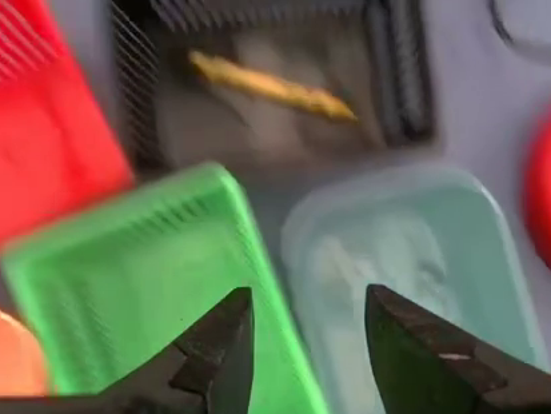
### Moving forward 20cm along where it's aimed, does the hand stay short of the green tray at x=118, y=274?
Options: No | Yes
No

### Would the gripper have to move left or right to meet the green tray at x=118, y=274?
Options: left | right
left

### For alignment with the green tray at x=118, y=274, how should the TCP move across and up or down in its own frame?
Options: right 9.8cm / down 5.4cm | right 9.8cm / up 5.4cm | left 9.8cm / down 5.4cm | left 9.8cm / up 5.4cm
left 9.8cm / down 5.4cm

